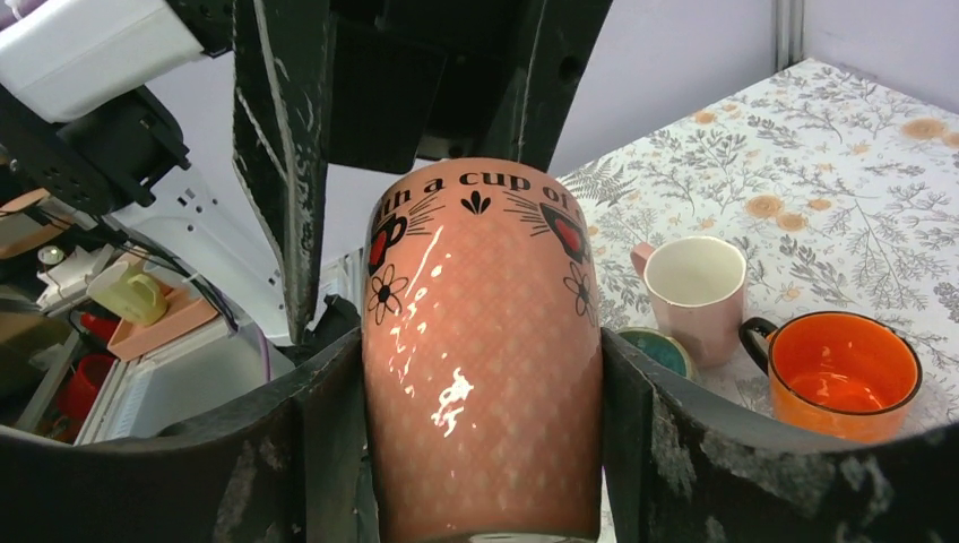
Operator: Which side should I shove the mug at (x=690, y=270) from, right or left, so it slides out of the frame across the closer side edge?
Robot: left
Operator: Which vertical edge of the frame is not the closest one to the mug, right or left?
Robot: left
